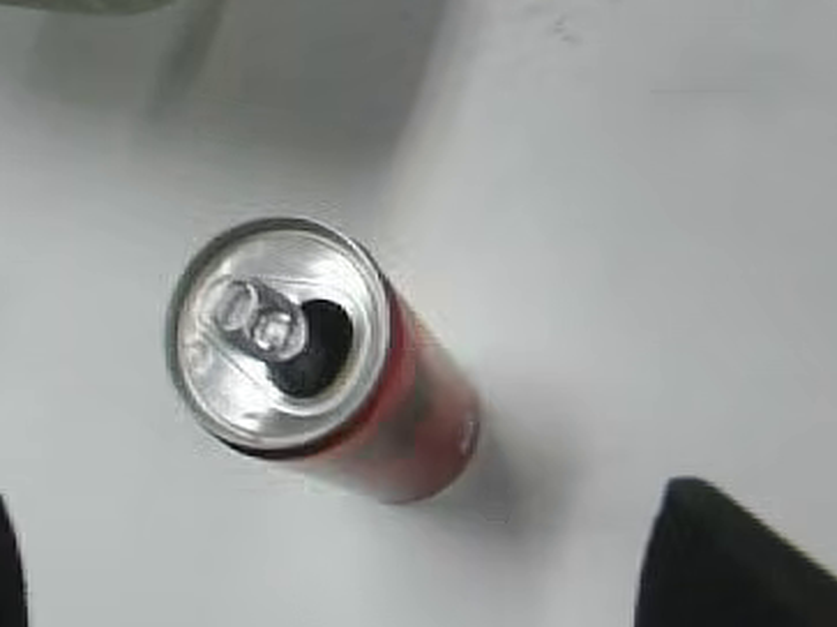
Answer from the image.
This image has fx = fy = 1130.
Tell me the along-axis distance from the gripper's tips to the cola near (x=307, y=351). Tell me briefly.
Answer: Something like 12.7 cm.
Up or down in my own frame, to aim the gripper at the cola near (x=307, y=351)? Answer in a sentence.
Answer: It's down in the gripper's frame.
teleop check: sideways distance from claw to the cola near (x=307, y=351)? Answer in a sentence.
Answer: That's 0.4 cm left.
